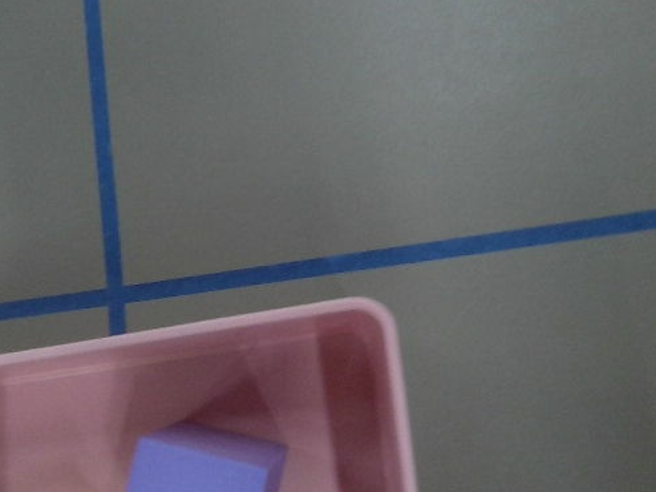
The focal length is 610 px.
Compute the depth of pixel (29, 291) in camera coordinates. I need it in cm. Tell me briefly. -> The z-distance from the camera to pixel (29, 291) is 34.8cm.
Is it pixel (114, 84) or pixel (389, 346) that's farther from the camera? Use a full sentence. -> Of pixel (114, 84) and pixel (389, 346), the camera is farther from pixel (114, 84).
i need the depth for pixel (27, 266)
I need it in cm. Tell me briefly. -> The camera's distance to pixel (27, 266) comes out to 35.0cm.
Depth of pixel (505, 330) from the viewer, in cm? Use a full sentence. -> Seen from the camera, pixel (505, 330) lies at a depth of 32.9cm.
Is pixel (612, 156) at less than 15cm from the camera? True or false? -> false
How far is pixel (612, 156) to pixel (114, 84), in cm? Tell me briefly. -> Taking depth into account, pixel (612, 156) and pixel (114, 84) are 28.5cm apart.
